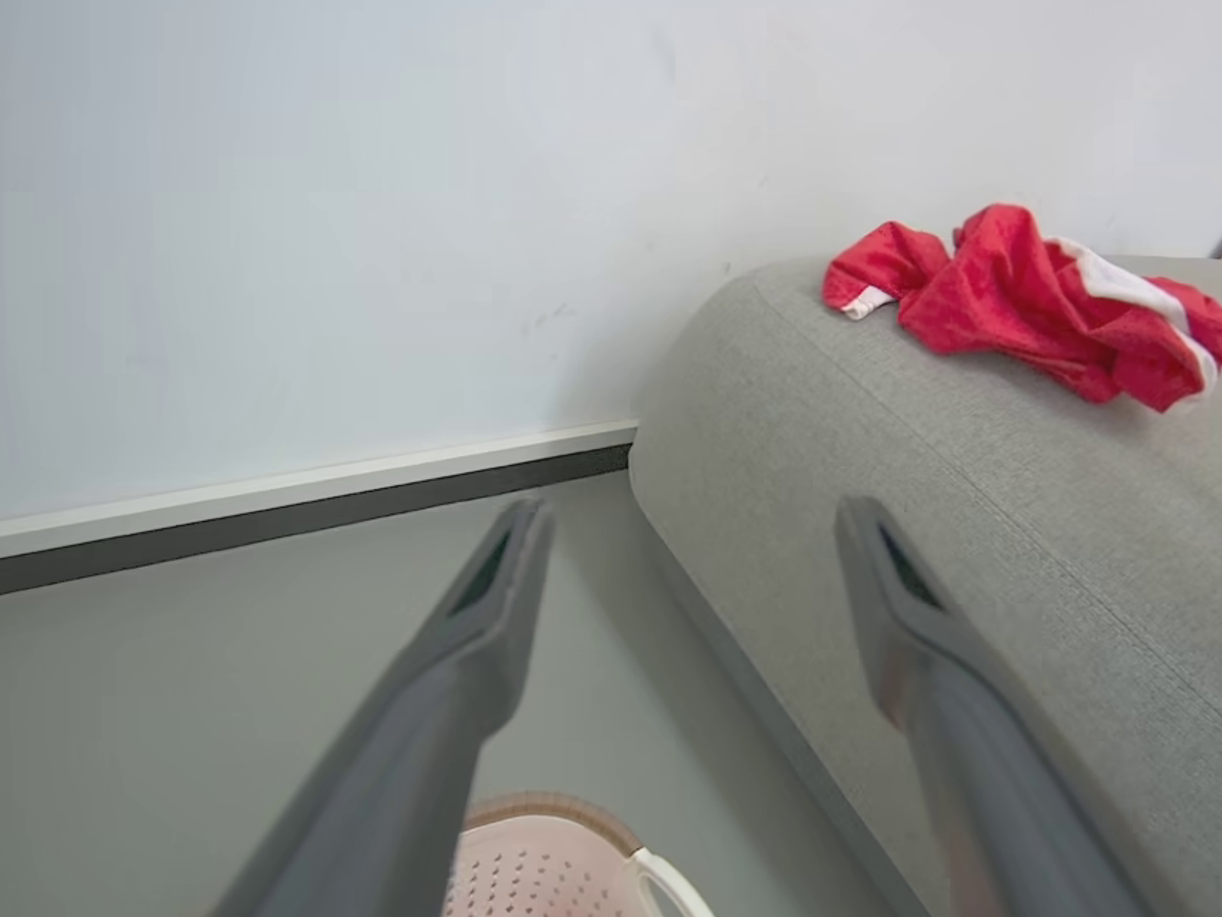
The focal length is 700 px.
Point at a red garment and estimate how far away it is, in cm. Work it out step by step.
Location: (1028, 298)
Endpoints: (869, 234), (1216, 380)
Apparent span = √((1216 − 869)² + (380 − 234)²) = 376 px
Real span ≈ 23.3 cm
Depth = focal length × real span / apparent span = 700 × 23.3 / 376 = 43.4 cm
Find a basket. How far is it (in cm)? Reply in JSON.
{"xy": [557, 873], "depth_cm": 39.5}
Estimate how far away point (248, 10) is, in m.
0.38
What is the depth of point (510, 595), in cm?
8.6
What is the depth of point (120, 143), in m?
0.38
